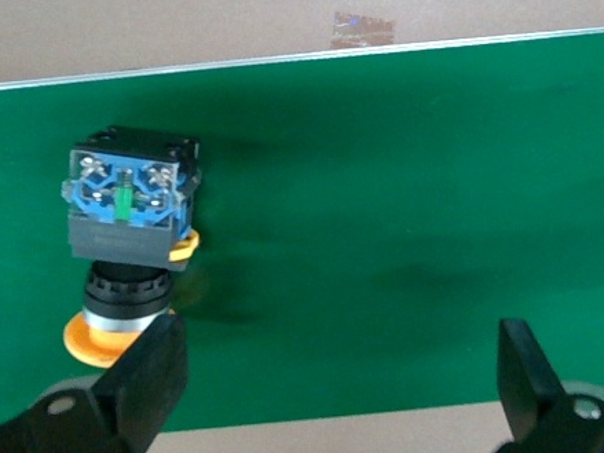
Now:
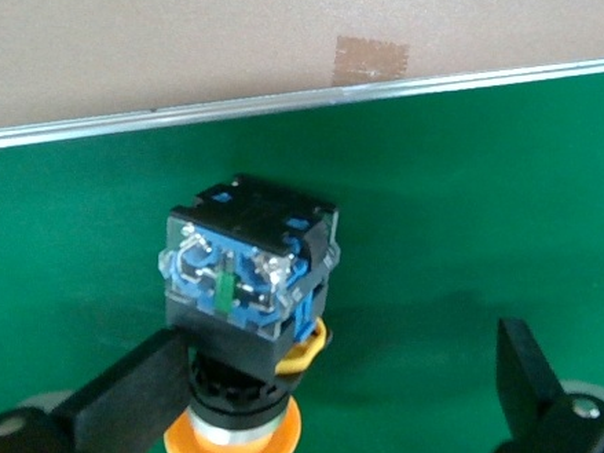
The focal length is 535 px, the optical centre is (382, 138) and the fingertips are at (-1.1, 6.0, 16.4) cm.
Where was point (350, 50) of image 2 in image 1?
[345, 24]
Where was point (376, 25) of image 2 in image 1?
[368, 4]
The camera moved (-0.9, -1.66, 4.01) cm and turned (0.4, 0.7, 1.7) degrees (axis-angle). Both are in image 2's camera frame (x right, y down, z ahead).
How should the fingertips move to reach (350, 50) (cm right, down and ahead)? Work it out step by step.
Match in image 1: (345, 24)
Lens distortion: small
Corrected for the turn = (345, 24) rotated by (-0.4, -0.7, -1.7) degrees = (335, 29)
Parallax in y = 29 - 50 = -21 px
Pixels from centre = 29 - 138 = -109 px
Depth = (focal length * move down - pixels from centre * move ahead) / parallax = (535 * (-1.66) - (-109) * 4.01) / (-21) = (-888.1 - (-437.09)) / (-21) = -451.01 / (-21) = 21.5 cm
Right of the camera = (x - centre x) * depth / focal length = (350 - 382) * 21.5 / 535 = -1.3 cm
Down from the camera = (y - centre y) * depth / focal length = (50 - 138) * 21.5 / 535 = -3.5 cm
Offset = (right, down, depth) - fingertips = (-1.3, -3.5, 21.5) - (-1.1, 6.0, 16.4) = (-0.2, -9.5, 5.1) cm
Between the fingers? no
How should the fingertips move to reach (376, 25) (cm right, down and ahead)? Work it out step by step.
Match in image 1: (368, 4)
Lens distortion: small
Corrected for the turn = (368, 4) rotated by (-0.4, -0.7, -1.7) degrees = (358, 8)
Parallax in x = 358 - 376 = -18 px
Pixels from centre = 358 - 382 = -24 px
Depth = (focal length * move right - pixels from centre * move ahead) / parallax = (535 * (-0.9) - (-24) * 4.01) / (-18) = (-481.5 - (-96.24)) / (-18) = -385.26 / (-18) = 21.4 cm
Right of the camera = (x - centre x) * depth / focal length = (376 - 382) * 21.4 / 535 = -0.2 cm
Down from the camera = (y - centre y) * depth / focal length = (25 - 138) * 21.4 / 535 = -4.5 cm
Offset = (right, down, depth) - fingertips = (-0.2, -4.5, 21.4) - (-1.1, 6.0, 16.4) = (0.9, -10.5, 5.0) cm
Between the fingers? no
